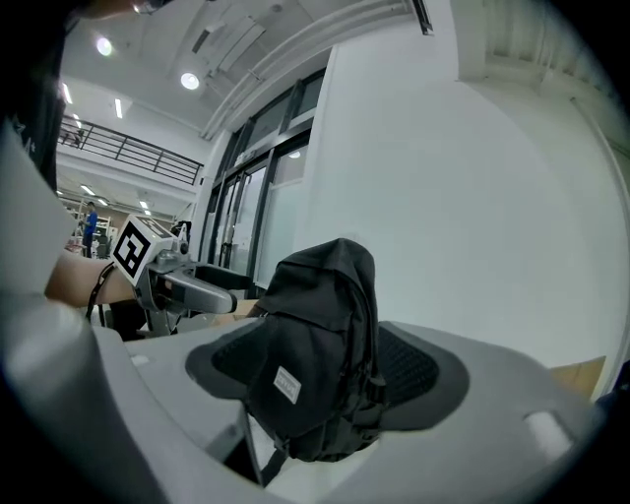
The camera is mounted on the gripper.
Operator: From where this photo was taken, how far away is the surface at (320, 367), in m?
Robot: 0.160 m
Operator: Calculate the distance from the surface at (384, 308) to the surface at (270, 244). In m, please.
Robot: 1.318 m
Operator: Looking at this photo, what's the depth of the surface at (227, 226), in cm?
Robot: 207.6 cm
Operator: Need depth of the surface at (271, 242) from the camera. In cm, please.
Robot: 158.5 cm
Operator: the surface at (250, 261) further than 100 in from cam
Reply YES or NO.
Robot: NO
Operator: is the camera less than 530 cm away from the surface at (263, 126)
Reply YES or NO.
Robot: YES
